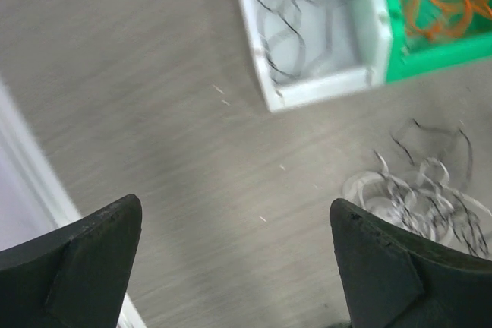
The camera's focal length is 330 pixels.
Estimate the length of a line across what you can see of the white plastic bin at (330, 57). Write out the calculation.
Physical size ~ 12.0 cm
Edges: (250, 45), (387, 15)
Size in the image = sqrt((387 - 250)**2 + (45 - 15)**2) = 140 px
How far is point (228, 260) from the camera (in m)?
0.424
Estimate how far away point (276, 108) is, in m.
0.348
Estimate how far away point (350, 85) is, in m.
0.334
